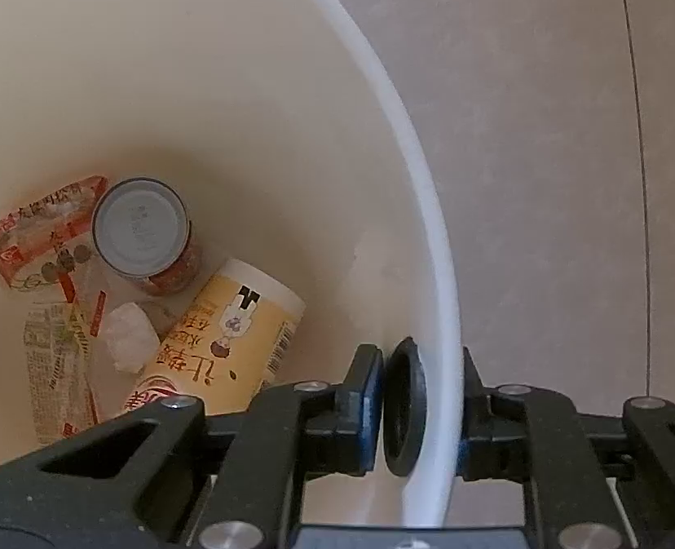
- How much distance lies between point <559, 78> and point <647, 19>, point to point, in cm? Format: JSON
- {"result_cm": 11}
- How much distance lies between point <531, 183> and point <557, 345>, point to point, in cm? Format: JSON
- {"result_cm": 11}
- I'd like the distance from the camera to point <536, 203>. Give it in cm. Format: JSON
- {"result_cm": 39}
- Given 18 cm, is point <591, 361> nearer the camera than that? Format: JSON
- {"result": false}
- Between point <536, 203> and point <518, 90>, how far is it, in cm? Format: JSON
- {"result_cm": 8}
